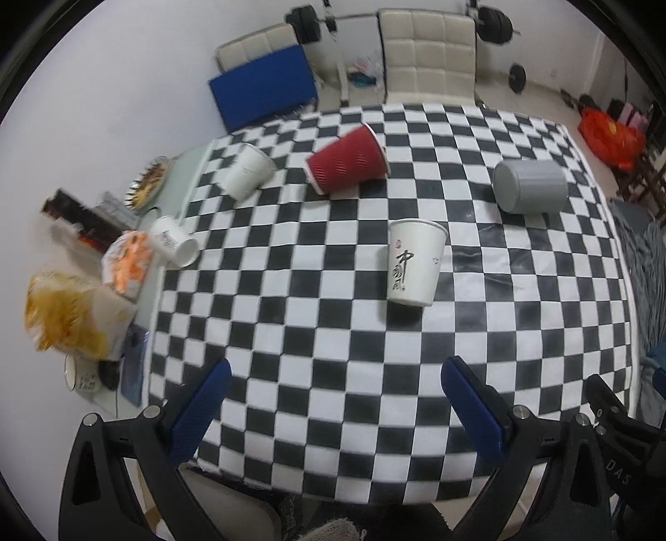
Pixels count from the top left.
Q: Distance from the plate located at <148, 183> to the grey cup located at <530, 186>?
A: 84.8 centimeters
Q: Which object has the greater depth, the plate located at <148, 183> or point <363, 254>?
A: the plate located at <148, 183>
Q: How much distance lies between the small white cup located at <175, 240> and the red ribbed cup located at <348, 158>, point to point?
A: 30.8 centimeters
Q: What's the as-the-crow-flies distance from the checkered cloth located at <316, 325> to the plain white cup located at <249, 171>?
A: 27.8 centimeters
